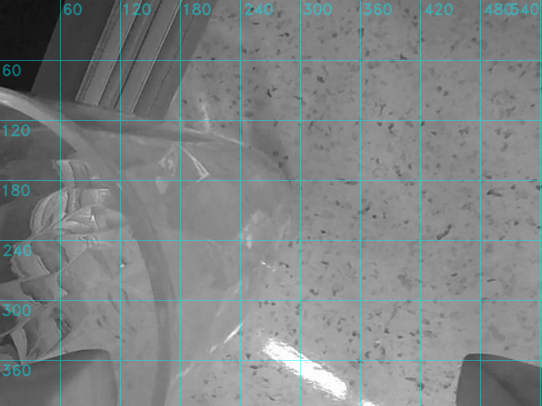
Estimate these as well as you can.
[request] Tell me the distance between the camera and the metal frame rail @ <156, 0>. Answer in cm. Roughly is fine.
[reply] Approximately 23 centimeters
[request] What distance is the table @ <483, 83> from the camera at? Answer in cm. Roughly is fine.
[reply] Approximately 19 centimeters
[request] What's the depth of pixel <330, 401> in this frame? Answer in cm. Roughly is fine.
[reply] Approximately 22 centimeters
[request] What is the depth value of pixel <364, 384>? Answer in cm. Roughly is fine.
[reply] Approximately 21 centimeters
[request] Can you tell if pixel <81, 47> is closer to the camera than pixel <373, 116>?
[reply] No
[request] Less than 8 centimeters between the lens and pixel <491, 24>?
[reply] No
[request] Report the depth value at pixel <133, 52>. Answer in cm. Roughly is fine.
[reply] Approximately 23 centimeters
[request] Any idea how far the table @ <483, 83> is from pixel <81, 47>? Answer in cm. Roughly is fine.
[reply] Approximately 19 centimeters
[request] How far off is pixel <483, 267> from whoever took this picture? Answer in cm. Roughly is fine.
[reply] Approximately 20 centimeters
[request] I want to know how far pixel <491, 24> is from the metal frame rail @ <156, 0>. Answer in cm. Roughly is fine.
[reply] Approximately 14 centimeters
